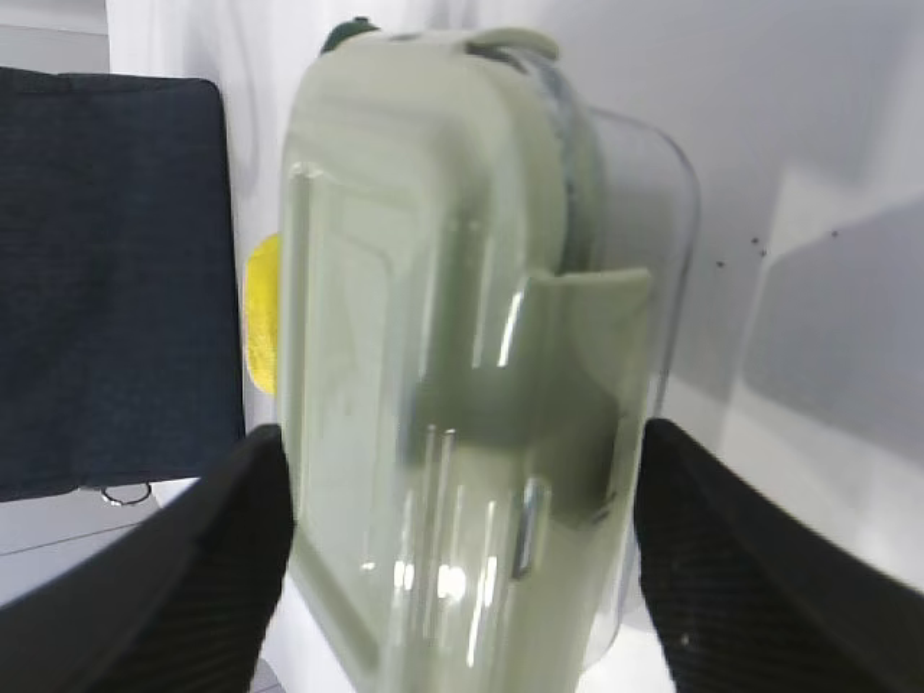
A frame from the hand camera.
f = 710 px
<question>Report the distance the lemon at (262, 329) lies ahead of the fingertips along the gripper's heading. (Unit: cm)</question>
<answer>12.6 centimetres</answer>
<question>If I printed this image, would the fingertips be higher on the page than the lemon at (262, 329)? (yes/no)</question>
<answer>No</answer>
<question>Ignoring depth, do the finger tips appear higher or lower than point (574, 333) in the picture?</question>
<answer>Lower</answer>
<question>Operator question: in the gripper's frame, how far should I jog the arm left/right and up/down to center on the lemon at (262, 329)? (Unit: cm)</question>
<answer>6.6 centimetres left, 3.2 centimetres down</answer>
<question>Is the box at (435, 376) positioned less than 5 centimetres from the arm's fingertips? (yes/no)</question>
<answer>Yes</answer>
